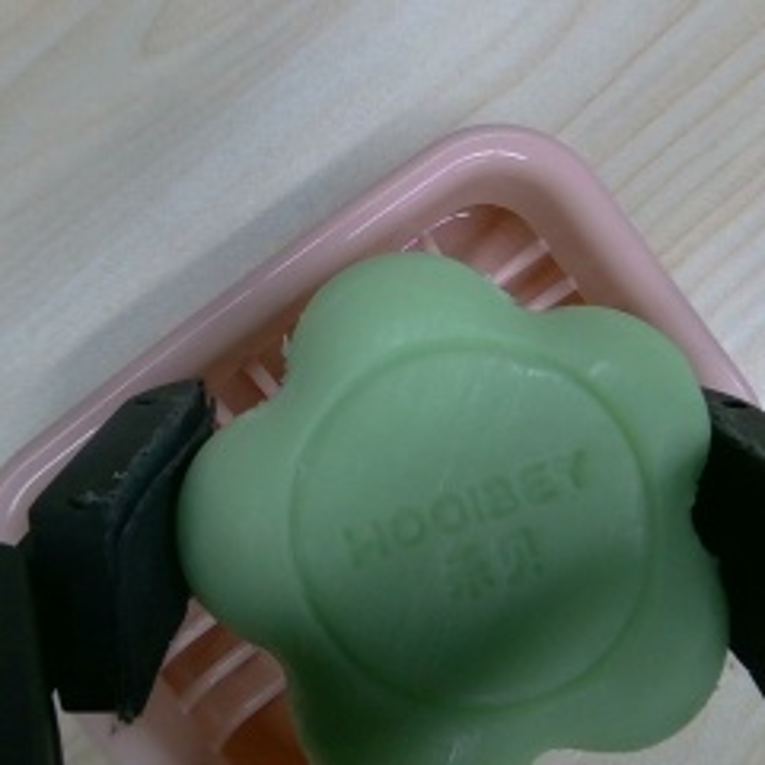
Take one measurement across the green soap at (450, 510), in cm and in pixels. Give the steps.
True size ≈ 5.7 cm
Edge pixels: (180, 510), (690, 510)
Size in pixels = 690 − 180 = 510 px
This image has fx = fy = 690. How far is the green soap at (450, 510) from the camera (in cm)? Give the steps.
Distance = focal length × true size ÷ size in pixels = 690 × 5.7 ÷ 510 = 7.7 cm
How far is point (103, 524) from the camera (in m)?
0.066
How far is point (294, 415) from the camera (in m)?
0.075
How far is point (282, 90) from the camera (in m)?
0.143
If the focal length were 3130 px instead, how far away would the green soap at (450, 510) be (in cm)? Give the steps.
Distance = focal length × true size ÷ size in pixels = 3130 × 5.7 ÷ 510 = 35.0 cm
